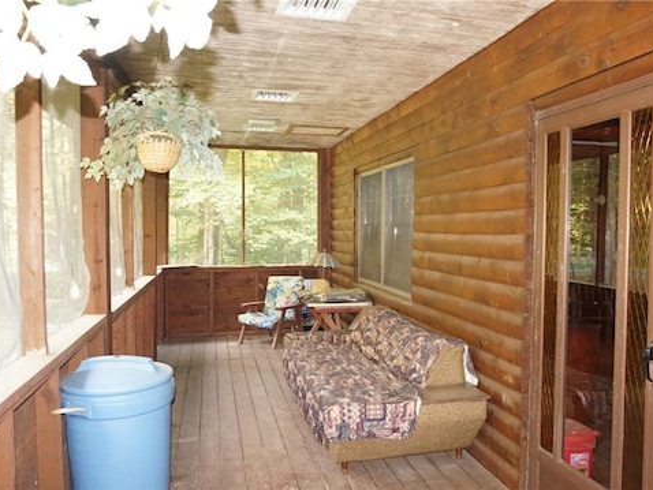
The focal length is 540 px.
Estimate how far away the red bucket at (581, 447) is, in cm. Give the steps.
Edges: (581, 423), (582, 473)
True size: about 23.5 cm
Apparent size = sqrt((582 - 581)^2 + (473 - 423)^2) = 50 px
Depth = focal length * true size / apparent size = 540 * 23.5 / 50 = 253.8 cm
